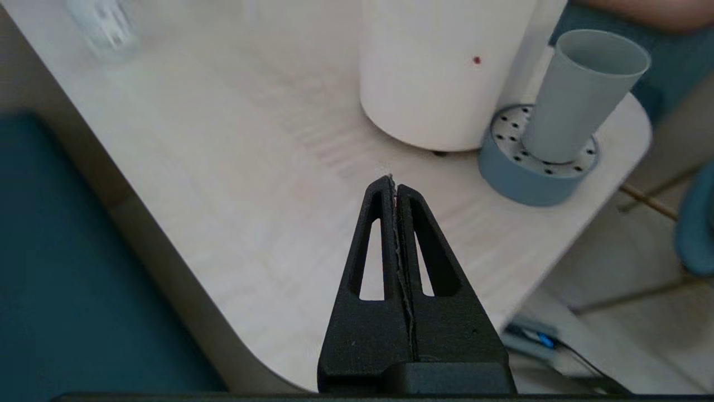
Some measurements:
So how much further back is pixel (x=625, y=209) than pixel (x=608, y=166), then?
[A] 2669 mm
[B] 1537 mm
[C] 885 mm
[C] 885 mm
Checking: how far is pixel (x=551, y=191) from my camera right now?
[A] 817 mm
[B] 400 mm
[B] 400 mm
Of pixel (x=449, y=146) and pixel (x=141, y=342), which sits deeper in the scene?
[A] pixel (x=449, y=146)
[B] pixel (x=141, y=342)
[B] pixel (x=141, y=342)
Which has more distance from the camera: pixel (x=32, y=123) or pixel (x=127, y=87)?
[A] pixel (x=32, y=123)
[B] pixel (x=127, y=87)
[A] pixel (x=32, y=123)
